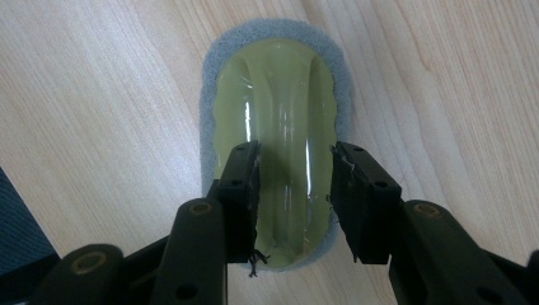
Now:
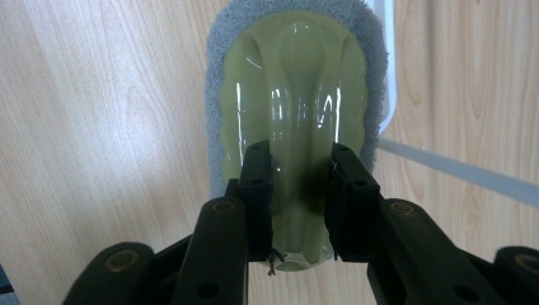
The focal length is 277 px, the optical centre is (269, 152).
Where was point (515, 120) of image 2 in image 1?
out of view
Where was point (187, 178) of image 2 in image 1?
[212, 37]
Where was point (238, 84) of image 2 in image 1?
moved
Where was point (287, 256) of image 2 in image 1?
moved
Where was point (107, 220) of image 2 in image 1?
[125, 117]
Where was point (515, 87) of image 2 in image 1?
out of view
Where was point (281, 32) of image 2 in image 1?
moved
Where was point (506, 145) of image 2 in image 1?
out of view
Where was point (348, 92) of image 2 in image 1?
moved
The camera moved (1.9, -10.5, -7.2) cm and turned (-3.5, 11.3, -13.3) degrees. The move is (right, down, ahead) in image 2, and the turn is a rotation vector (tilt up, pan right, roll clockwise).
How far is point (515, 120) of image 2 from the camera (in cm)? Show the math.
In image 1: out of view, so can't triangulate
Depth ~ 26.5 cm
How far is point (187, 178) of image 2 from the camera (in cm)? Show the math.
In image 1: (212, 37)
Lens distortion: small
Without the rotation = (212, 37) rotated by (3.5, -11.3, 13.3) degrees = (183, -8)
Shift in y = -8 - 178 = -186 px
Pixels from centre = -8 - 152 = -160 px
Depth = (focal length * move down - pixels from centre * move ahead) / shift = (277 * (-10.5) - (-160) * (-7.2)) / (-186) = (-2908.5 - 1152) / (-186) = -4060.5 / (-186) = 21.8 cm
